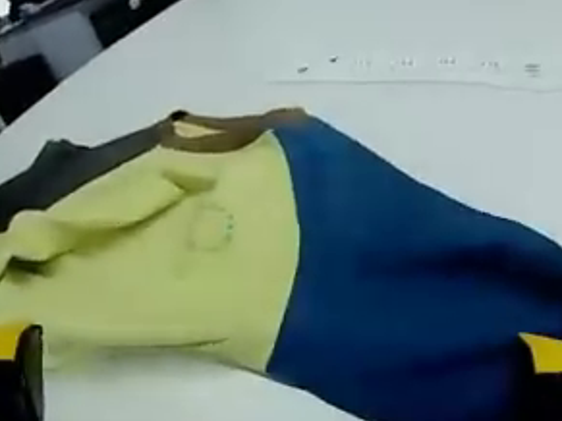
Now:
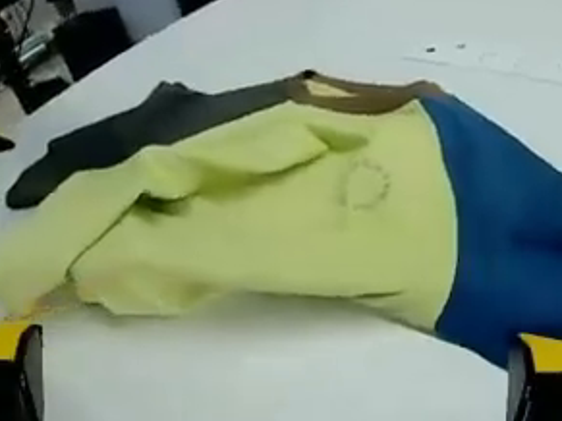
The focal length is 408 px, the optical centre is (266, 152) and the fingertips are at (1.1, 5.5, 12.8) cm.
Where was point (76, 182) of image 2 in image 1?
out of view
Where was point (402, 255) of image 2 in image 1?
[242, 297]
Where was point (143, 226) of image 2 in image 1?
[15, 290]
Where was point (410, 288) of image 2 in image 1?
[246, 330]
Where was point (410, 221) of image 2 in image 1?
[251, 260]
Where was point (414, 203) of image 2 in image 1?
[255, 241]
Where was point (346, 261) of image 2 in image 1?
[192, 307]
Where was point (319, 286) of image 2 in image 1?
[168, 335]
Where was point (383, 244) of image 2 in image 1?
[223, 287]
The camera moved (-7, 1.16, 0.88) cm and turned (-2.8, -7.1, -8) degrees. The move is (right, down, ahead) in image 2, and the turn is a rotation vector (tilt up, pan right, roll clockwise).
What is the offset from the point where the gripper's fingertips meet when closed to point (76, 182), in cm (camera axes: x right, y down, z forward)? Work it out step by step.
Match in image 1: out of view, so can't triangulate
Depth ≈ 26.9 cm
Right of the camera ≈ -13.6 cm
Down from the camera ≈ 2.2 cm
Offset = (right, down, depth) - fingertips = (-13.6, 2.2, 26.9) - (1.1, 5.5, 12.8) = (-14.7, -3.3, 14.1) cm
Is that point where the fingertips would close? no
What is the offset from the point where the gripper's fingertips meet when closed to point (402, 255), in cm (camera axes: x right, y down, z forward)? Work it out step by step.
Match in image 1: (242, 297)
Lens distortion: too large to triangulate
Depth ≈ 20.1 cm
Right of the camera ≈ 7.2 cm
Down from the camera ≈ 5.5 cm
Offset = (right, down, depth) - fingertips = (7.2, 5.5, 20.1) - (1.1, 5.5, 12.8) = (6.1, 0.0, 7.3) cm
Is that point where the fingertips would close? no
